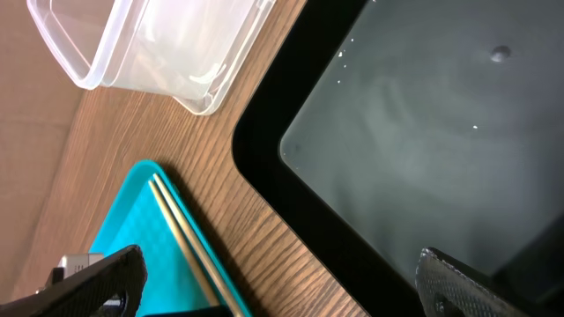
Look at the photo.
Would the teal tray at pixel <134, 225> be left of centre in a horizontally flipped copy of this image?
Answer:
no
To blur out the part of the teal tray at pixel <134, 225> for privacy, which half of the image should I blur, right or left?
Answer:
left
